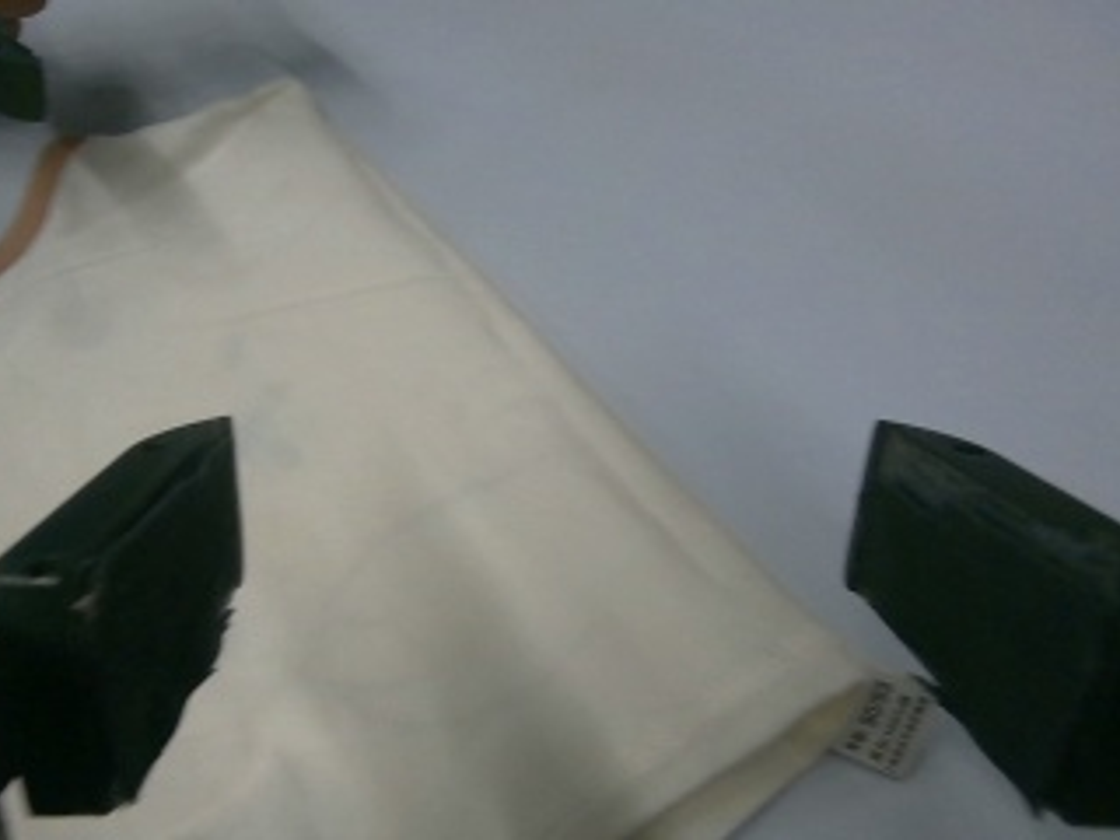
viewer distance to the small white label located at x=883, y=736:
13.6 cm
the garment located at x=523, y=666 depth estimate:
15.2 cm
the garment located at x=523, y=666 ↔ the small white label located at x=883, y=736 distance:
6.6 cm
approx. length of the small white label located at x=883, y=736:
1.8 cm
